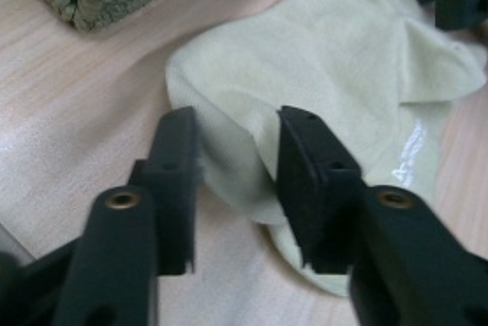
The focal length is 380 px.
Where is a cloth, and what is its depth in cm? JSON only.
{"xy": [342, 55], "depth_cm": 17.6}
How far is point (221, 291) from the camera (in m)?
0.111
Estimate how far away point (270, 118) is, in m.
0.120
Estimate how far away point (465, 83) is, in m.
0.178
